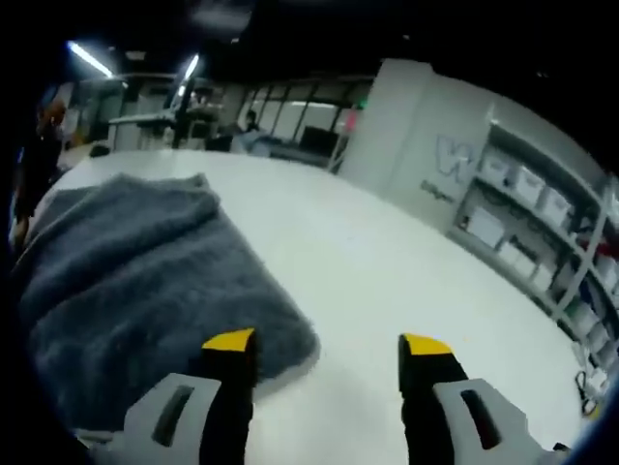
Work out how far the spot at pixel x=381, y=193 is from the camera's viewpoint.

roughly 260 cm

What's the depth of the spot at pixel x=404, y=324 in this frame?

roughly 20 cm

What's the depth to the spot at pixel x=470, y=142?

roughly 179 cm

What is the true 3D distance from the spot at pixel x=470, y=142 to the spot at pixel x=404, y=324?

roughly 267 cm

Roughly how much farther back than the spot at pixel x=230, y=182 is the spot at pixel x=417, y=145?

roughly 182 cm

